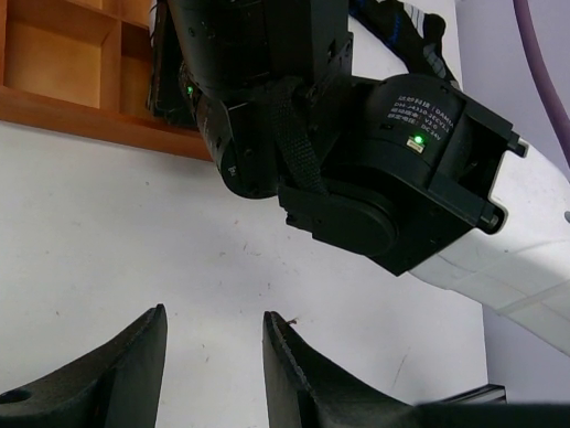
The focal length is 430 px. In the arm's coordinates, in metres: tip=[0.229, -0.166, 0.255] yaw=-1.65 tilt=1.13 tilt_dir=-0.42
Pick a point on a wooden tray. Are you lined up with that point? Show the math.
Wooden tray: at (70, 60)
Where the gripper would land if lowered vertically: (49, 321)
Offset right in the picture ≈ -0.001 m
Offset up in the picture ≈ 0.224 m
Picture right, in the arm's axes = (cos(yaw), sin(yaw)) = (cos(-1.65), sin(-1.65)) = (-0.079, -0.997)
Picture up, in the arm's axes = (-sin(yaw), cos(yaw)) = (0.997, -0.079)
Move = offset right × picture right + offset up × picture up = -0.001 × (-0.079, -0.997) + 0.224 × (0.997, -0.079) = (0.223, -0.017) m
New position = tip + move = (0.229, -0.166) + (0.223, -0.017) = (0.452, -0.183) m
Distance to move = √(0.223² + (-0.017)²) = 0.224 m
Lined up (within 0.02 m)? 0.224 ≥ 0.02, so no
